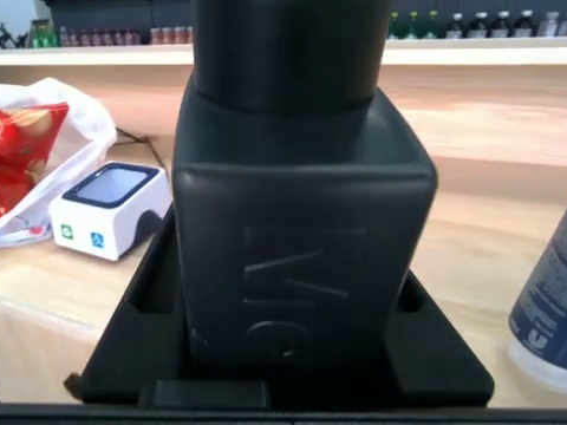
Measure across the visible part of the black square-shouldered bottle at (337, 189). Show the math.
Actual size ≈ 3.5 cm
Edges: (174, 189), (435, 189)
Apparent size = 435 − 174 = 261 px
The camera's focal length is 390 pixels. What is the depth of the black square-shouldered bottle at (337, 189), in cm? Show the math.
Distance = focal length × actual size ÷ apparent size = 390 × 3.5 ÷ 261 = 5.2 cm
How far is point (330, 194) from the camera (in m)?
0.052
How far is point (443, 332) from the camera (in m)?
0.077
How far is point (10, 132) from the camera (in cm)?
48.8
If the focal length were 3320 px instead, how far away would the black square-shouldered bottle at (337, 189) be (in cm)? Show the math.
Distance = focal length × actual size ÷ apparent size = 3320 × 3.5 ÷ 261 = 44.5 cm
